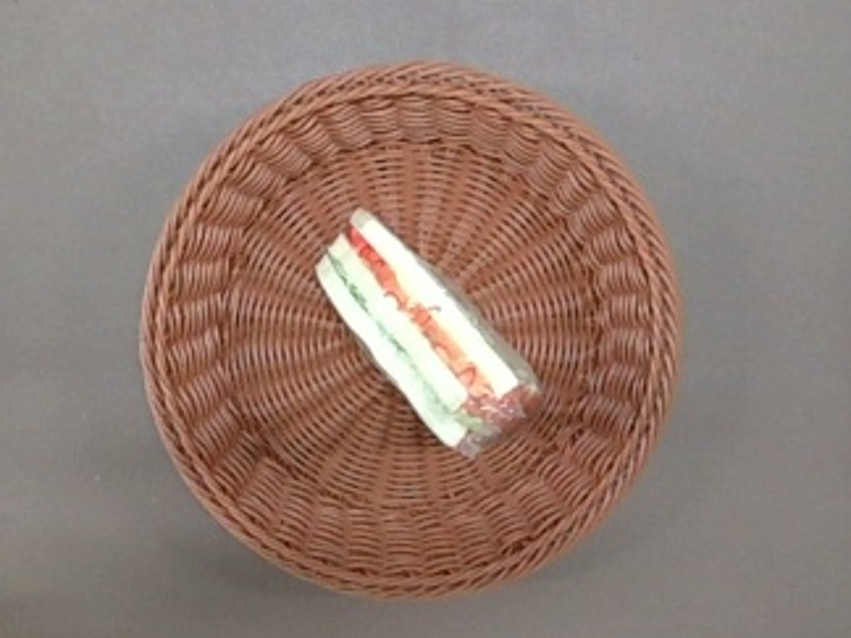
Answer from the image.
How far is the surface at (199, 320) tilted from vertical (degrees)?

34

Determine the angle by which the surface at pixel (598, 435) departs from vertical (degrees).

38

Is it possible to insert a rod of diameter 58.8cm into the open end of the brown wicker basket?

nope

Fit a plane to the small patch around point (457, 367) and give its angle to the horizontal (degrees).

38

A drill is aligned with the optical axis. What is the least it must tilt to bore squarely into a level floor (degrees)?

6

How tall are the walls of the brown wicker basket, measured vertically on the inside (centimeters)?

4.6

